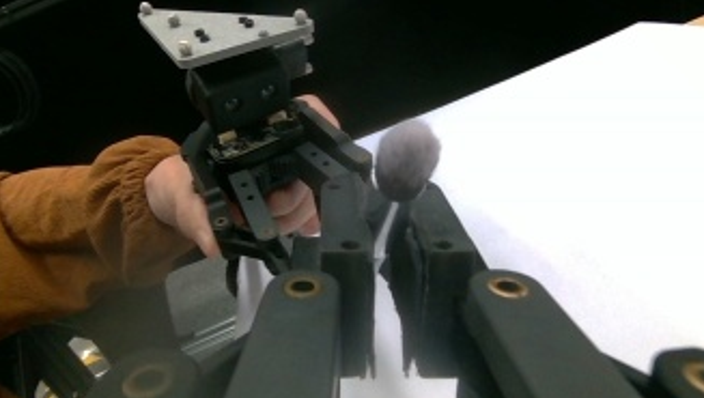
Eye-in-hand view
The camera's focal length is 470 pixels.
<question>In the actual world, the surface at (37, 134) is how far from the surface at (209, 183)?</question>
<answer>Approximately 92.8 cm.</answer>
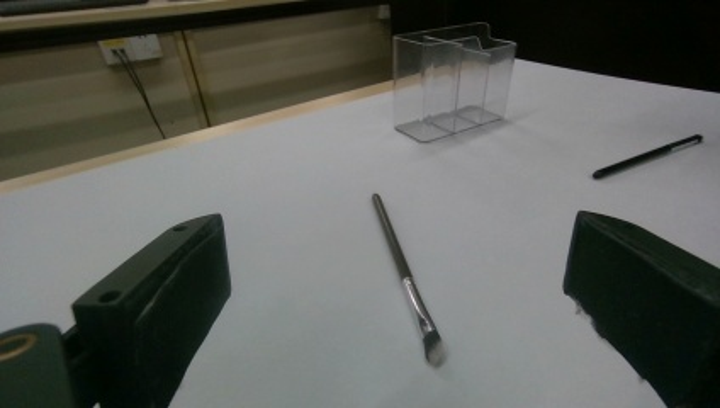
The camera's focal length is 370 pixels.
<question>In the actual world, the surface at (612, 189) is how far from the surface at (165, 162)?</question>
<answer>Approximately 42.0 cm.</answer>
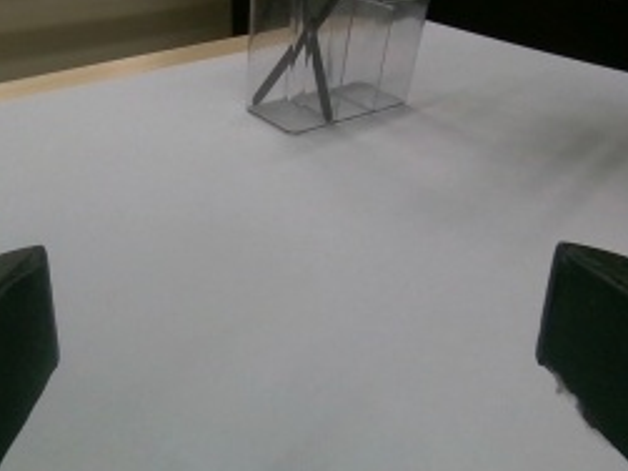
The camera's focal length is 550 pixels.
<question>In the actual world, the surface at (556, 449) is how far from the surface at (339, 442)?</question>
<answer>Approximately 7.5 cm.</answer>
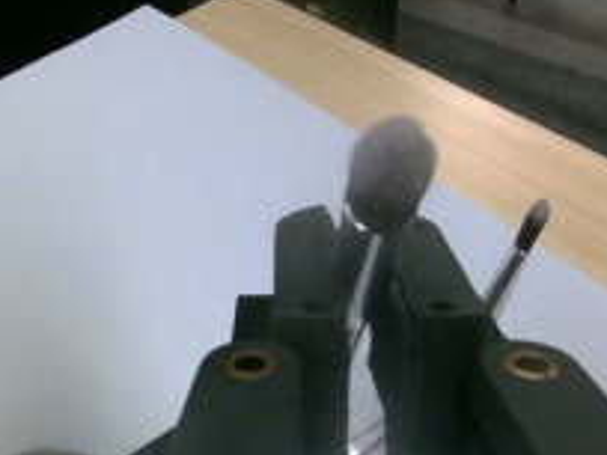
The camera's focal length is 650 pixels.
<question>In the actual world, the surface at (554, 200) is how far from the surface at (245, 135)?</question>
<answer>Approximately 19.4 cm.</answer>
